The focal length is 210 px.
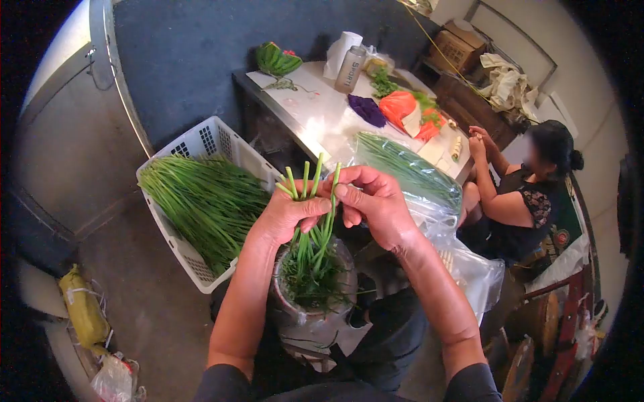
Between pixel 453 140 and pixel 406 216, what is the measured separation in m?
0.73

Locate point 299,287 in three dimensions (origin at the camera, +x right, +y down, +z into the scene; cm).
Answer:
(-6.4, 25.2, 59.8)

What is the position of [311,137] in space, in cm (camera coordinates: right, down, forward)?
(-2.5, -17.9, 51.5)

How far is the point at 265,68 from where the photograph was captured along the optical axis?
583 mm

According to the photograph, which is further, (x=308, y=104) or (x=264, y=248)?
(x=308, y=104)

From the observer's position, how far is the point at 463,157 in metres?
0.68

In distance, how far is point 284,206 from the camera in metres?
0.27

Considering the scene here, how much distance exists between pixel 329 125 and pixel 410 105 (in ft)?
1.12

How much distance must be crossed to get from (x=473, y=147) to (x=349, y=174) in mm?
759

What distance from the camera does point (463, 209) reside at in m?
0.68

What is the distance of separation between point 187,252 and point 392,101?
777mm

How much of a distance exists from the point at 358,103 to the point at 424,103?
38.1 cm

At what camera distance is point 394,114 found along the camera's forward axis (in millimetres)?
619

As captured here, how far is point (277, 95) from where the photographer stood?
1.909ft

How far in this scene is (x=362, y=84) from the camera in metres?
0.77

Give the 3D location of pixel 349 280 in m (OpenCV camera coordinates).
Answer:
(0.092, 0.234, 0.619)

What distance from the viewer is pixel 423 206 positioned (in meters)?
0.46

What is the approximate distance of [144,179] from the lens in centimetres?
42.1

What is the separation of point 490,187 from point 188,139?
1130mm
